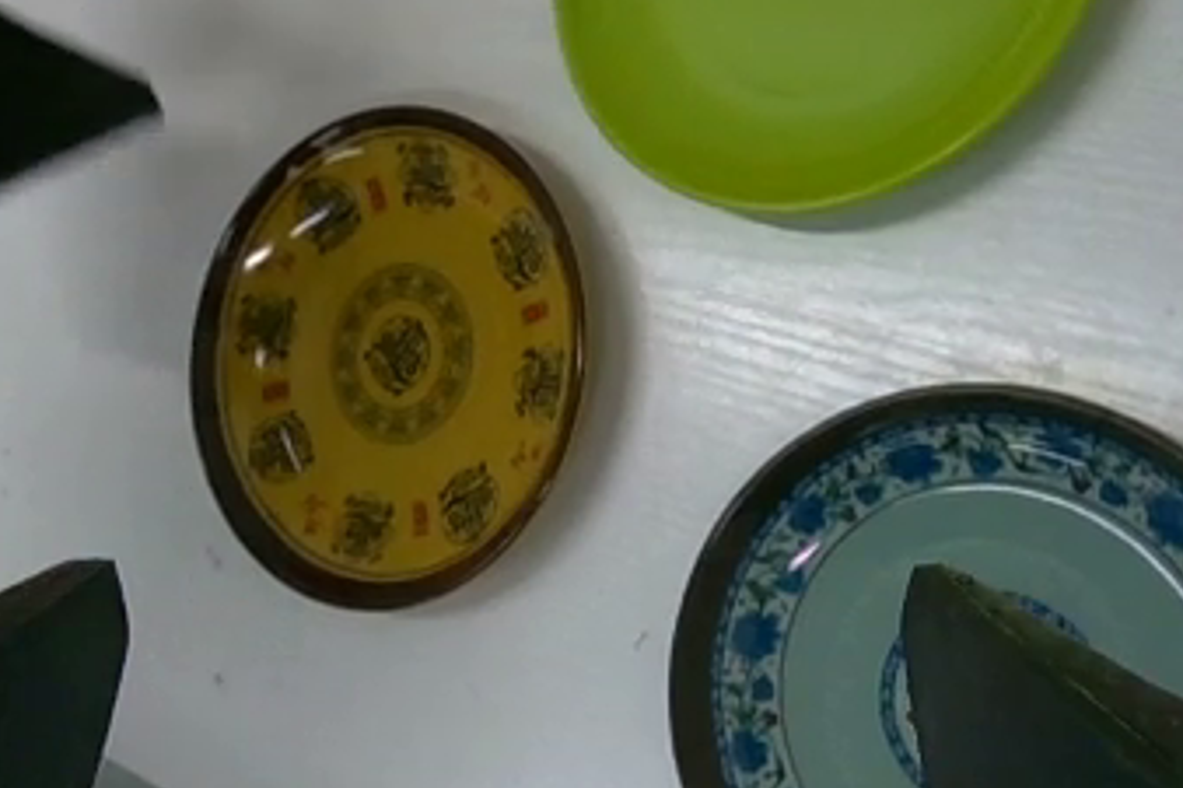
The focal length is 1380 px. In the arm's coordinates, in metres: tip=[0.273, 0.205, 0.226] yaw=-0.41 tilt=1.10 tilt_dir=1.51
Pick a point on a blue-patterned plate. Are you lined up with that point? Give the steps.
Blue-patterned plate: at (1062, 502)
Going straight down, the gripper lands at: (1030, 592)
Offset right in the picture ≈ 0.010 m
Offset up in the picture ≈ 0.021 m
Picture right, in the arm's axes = (cos(yaw), sin(yaw)) = (cos(-0.41), sin(-0.41)) = (0.917, -0.399)
Picture up, in the arm's axes = (-sin(yaw), cos(yaw)) = (0.399, 0.917)
Move = offset right × picture right + offset up × picture up = 0.010 × (0.917, -0.399) + 0.021 × (0.399, 0.917) = (0.018, 0.015) m
Target = tip + move = (0.273, 0.205) + (0.018, 0.015) = (0.291, 0.220) m
Distance to move = √(0.018² + 0.015²) = 0.023 m
Lined up (within 0.02 m)? 0.023 ≥ 0.02, so no
